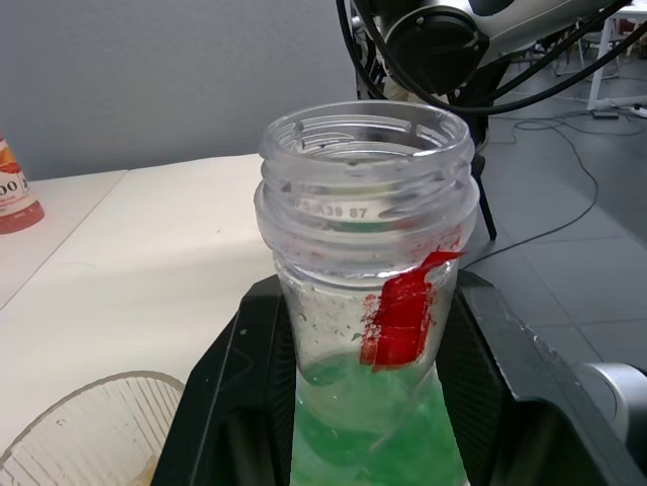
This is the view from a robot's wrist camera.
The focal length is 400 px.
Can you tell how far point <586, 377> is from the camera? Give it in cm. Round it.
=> Approximately 36 cm.
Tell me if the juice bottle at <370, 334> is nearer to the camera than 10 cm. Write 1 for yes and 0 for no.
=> 1
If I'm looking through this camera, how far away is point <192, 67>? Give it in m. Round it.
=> 0.63 m or so.
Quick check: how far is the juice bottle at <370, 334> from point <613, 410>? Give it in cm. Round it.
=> Straight line: 37 cm.
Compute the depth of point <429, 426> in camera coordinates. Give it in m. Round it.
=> Maybe 0.09 m.
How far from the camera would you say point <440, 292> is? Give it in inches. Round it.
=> I'd estimate 3 in.
